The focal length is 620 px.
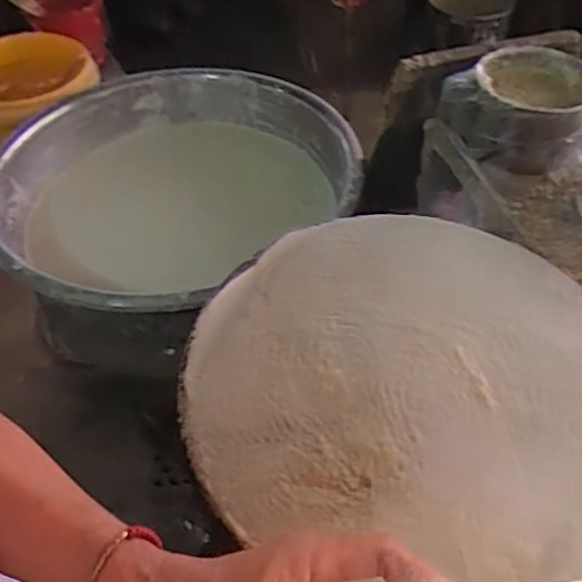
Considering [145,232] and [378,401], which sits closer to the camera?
[378,401]

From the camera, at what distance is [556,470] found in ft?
1.524

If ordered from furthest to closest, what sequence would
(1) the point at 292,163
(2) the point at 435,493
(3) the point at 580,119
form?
(1) the point at 292,163 → (3) the point at 580,119 → (2) the point at 435,493

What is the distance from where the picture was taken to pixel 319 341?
0.536 metres

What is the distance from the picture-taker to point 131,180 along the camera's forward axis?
1167 mm

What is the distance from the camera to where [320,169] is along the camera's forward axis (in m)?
1.090

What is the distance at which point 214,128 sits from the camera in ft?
3.821

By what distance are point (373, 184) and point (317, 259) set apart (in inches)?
17.13

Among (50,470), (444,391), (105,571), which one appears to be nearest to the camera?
(105,571)

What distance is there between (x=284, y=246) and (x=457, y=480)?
0.890 ft

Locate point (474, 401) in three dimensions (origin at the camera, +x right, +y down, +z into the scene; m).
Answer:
(0.148, 0.089, 0.495)

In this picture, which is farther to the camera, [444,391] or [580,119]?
[580,119]

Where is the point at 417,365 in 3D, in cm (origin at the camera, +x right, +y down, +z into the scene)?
(10.5, 6.2, 51.3)

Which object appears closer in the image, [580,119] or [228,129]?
[580,119]

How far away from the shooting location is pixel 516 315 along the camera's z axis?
560mm

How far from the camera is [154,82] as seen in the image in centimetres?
116.0

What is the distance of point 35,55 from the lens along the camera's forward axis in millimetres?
1164

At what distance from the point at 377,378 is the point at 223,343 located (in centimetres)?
13.7

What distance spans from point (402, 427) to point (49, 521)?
267mm

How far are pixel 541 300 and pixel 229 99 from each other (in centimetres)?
75.3

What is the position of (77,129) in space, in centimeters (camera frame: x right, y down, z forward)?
(-36.3, -27.6, 104.8)

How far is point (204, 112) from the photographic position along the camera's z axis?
116.8cm

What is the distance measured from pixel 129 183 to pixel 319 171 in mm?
362
